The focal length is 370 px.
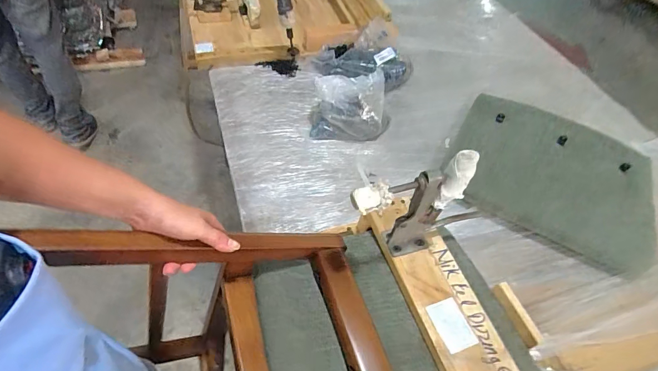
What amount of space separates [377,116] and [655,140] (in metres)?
0.80

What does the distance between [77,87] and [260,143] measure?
4.553ft

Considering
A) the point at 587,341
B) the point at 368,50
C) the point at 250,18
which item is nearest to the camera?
the point at 587,341

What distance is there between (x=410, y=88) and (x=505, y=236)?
500mm

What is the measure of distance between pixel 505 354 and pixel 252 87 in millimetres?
856

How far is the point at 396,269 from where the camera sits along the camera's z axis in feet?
2.00

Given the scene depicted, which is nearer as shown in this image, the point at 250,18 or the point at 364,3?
the point at 250,18

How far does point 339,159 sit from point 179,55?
185.2 centimetres

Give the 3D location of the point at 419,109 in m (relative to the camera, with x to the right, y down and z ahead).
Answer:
(0.255, -0.215, 1.040)

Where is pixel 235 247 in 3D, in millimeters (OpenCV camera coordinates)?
(-129, 84, 501)

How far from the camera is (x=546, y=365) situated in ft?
2.07

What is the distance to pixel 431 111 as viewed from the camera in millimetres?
1044

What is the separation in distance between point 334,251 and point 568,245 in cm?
52.9

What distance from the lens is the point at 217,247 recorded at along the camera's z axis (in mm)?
488

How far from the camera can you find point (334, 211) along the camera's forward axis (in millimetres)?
791

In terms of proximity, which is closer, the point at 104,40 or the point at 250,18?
the point at 250,18

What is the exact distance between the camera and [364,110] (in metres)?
0.87

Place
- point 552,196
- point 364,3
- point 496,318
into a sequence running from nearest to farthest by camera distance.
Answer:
point 496,318 → point 552,196 → point 364,3

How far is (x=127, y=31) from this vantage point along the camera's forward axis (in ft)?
7.90

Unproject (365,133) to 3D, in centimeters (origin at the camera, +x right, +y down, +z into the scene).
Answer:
(9.1, -12.8, 91.5)

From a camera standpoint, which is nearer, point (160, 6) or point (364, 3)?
point (364, 3)

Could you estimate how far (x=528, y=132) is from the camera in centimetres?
89.4

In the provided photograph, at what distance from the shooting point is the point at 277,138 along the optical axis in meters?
0.93
